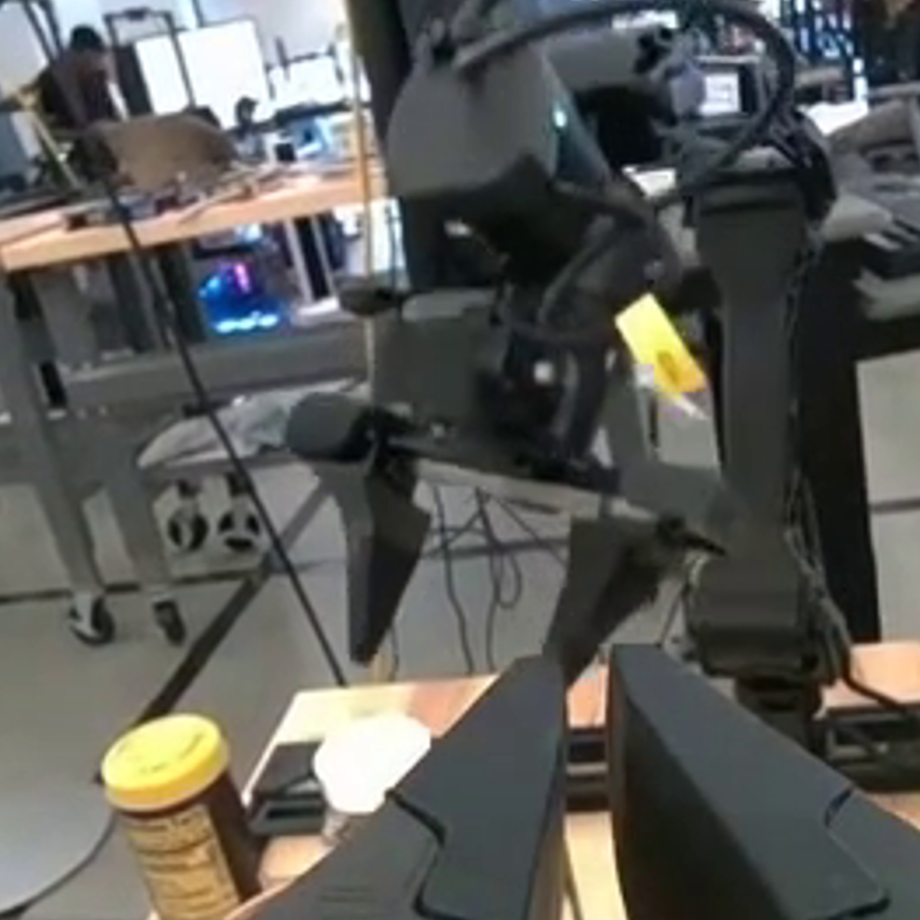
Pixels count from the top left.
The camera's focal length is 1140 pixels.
Planning a pinch grasp on the lid at pixel (x=162, y=767): how wide is it? In centimeters, please.
approx. 4.9 cm

